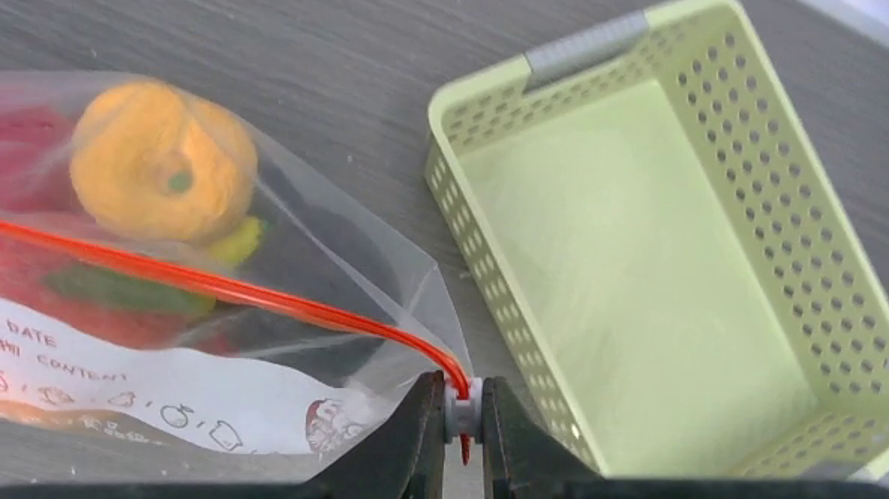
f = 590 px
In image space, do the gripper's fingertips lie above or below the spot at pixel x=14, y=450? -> above
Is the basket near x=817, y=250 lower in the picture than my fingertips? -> no
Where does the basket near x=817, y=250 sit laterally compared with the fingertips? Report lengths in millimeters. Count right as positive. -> 220
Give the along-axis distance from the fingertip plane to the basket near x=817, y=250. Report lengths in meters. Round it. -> 0.19
